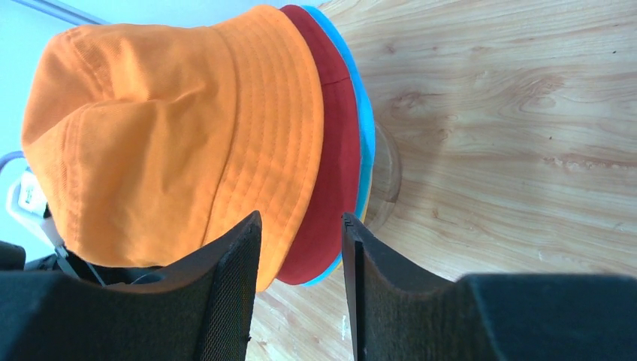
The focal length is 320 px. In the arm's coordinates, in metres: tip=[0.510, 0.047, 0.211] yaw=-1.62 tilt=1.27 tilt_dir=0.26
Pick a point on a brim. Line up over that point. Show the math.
Brim: at (315, 250)
Where the gripper would land: (462, 243)
Gap right in the picture ≈ -0.054 m
Gap up in the picture ≈ -0.009 m
Picture right, in the arm's axes = (cos(yaw), sin(yaw)) = (cos(-1.62), sin(-1.62)) = (-0.049, -0.999)
Picture up, in the arm's axes = (-sin(yaw), cos(yaw)) = (0.999, -0.049)
Move = gap right × picture right + gap up × picture up = -0.054 × (-0.049, -0.999) + (-0.009) × (0.999, -0.049) = (-0.006, 0.054) m
New position = tip + move = (0.510, 0.047) + (-0.006, 0.054) = (0.504, 0.101) m
Length of the move = √((-0.006)² + 0.054²) = 0.054 m
Lined up to begin with (within 0.02 m)? 0.054 ≥ 0.02, so no
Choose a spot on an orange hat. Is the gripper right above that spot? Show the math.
Orange hat: at (173, 129)
Where the gripper would land: (462, 243)
Gap right in the picture ≈ -0.072 m
Gap up in the picture ≈ 0.057 m
Picture right, in the arm's axes = (cos(yaw), sin(yaw)) = (cos(-1.62), sin(-1.62)) = (-0.049, -0.999)
Picture up, in the arm's axes = (-sin(yaw), cos(yaw)) = (0.999, -0.049)
Move = gap right × picture right + gap up × picture up = -0.072 × (-0.049, -0.999) + 0.057 × (0.999, -0.049) = (0.060, 0.069) m
New position = tip + move = (0.510, 0.047) + (0.060, 0.069) = (0.570, 0.116) m
Length of the move = √(0.060² + 0.069²) = 0.091 m
Lined up (within 0.02 m)? 0.091 ≥ 0.02, so no
